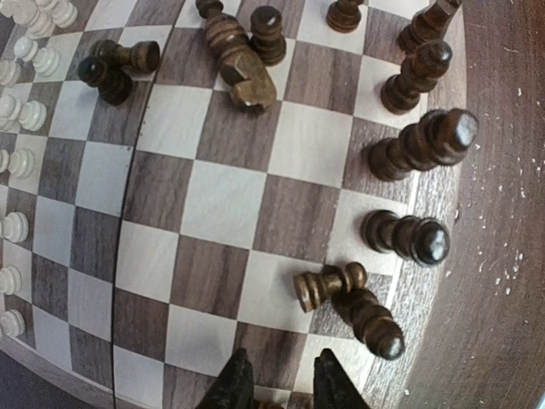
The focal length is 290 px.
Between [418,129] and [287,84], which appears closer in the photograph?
[418,129]

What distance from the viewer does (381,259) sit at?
0.368 ft

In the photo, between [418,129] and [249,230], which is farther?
[249,230]

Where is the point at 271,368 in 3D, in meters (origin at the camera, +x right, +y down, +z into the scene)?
(-0.004, 0.068, 0.113)

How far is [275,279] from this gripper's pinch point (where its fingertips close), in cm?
3.3

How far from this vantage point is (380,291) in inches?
4.42

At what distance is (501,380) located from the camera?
13.7 centimetres

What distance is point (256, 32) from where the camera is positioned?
0.089 meters

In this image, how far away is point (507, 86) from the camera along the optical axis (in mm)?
134

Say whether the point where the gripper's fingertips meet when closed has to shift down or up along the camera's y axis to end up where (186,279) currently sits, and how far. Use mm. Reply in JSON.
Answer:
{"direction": "up", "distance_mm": 25}

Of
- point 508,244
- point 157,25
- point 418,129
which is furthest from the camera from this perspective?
point 508,244

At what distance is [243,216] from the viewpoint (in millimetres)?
111

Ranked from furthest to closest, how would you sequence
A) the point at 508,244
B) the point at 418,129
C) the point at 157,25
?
the point at 508,244, the point at 157,25, the point at 418,129

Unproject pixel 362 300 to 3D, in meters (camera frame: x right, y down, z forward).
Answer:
(0.030, 0.032, 0.100)

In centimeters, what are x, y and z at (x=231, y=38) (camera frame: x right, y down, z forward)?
(-1.9, -6.6, 9.5)

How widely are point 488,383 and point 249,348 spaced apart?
0.169m

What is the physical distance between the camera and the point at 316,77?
110 mm

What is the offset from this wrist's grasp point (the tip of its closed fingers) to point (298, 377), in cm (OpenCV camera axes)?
(0.7, 2.0, 2.0)

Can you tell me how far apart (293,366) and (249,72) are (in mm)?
121

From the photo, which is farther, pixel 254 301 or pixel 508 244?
pixel 508 244

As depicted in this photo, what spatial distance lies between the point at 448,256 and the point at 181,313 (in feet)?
0.447

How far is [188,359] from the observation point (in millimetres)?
112

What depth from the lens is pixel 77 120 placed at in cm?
11.1

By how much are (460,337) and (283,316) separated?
0.370ft

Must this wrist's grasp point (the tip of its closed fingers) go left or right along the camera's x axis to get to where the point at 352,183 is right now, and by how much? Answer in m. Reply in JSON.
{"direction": "right", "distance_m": 0.028}

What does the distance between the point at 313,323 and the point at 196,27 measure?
141 millimetres

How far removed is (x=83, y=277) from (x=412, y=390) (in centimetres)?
19.1
